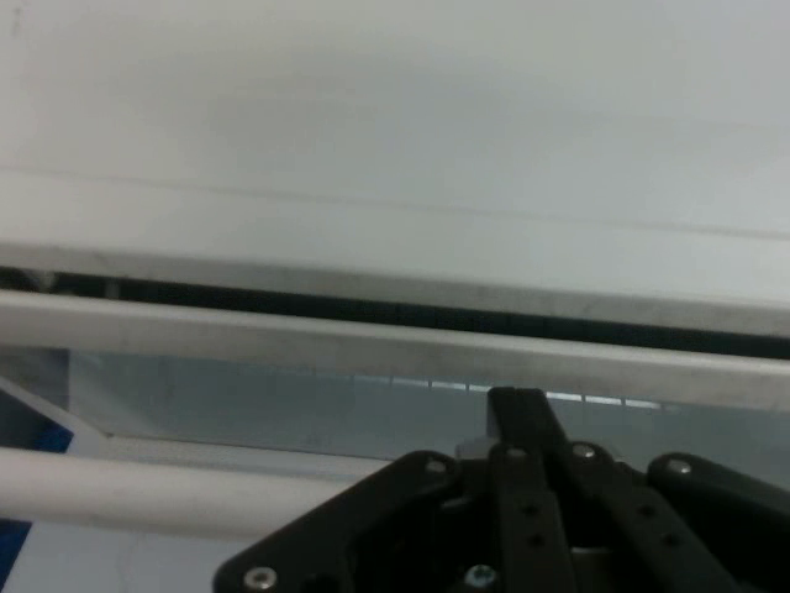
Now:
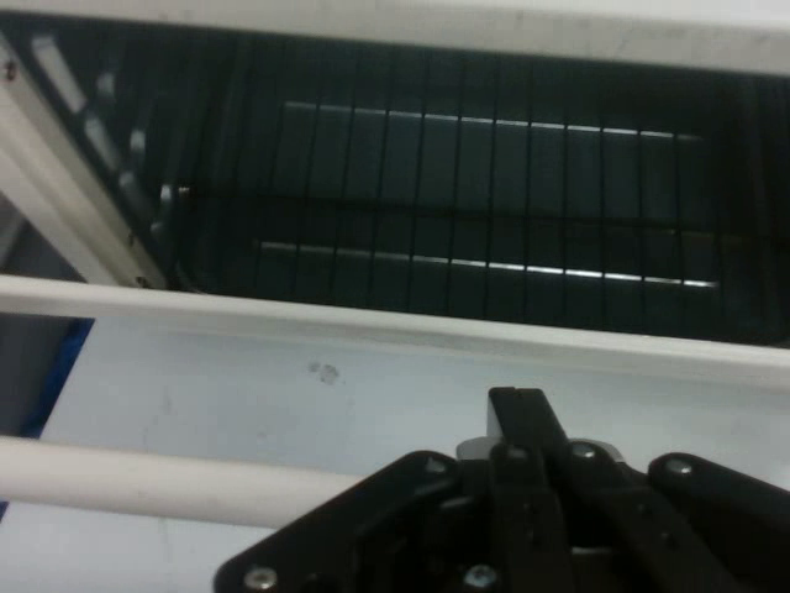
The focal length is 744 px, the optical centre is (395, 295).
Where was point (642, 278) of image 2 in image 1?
[622, 398]
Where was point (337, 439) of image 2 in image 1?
hidden
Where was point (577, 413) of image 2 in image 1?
hidden
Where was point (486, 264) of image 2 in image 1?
[467, 384]
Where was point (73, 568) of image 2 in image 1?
out of view
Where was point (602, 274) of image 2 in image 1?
[583, 395]
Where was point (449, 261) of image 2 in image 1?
[429, 380]
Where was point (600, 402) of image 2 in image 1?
hidden
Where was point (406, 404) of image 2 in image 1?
hidden
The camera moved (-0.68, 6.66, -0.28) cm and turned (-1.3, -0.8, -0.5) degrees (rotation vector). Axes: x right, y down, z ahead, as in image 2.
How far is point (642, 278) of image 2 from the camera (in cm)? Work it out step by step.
In image 1: (622, 398)
Lens distortion: small
Corrected for the turn = (622, 398) rotated by (1.3, 0.8, 0.5) degrees = (632, 383)
Parallax in y = 383 − 278 = 105 px
Pixels from centre = 383 − 295 = 88 px
Depth = (focal length × move down − pixels from centre × move ahead) ÷ parallax = (744 × 6.66 − 88 × (-0.28)) ÷ 105 = (4955.04 − (-24.64)) ÷ 105 = 4979.68 ÷ 105 = 47.4 cm
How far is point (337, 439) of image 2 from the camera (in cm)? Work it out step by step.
In image 1: hidden, so can't triangulate
Depth by eye ≈ 47.6 cm
